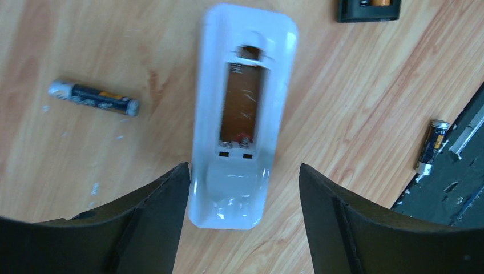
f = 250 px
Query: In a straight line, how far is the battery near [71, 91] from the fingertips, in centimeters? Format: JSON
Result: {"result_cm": 10.1}
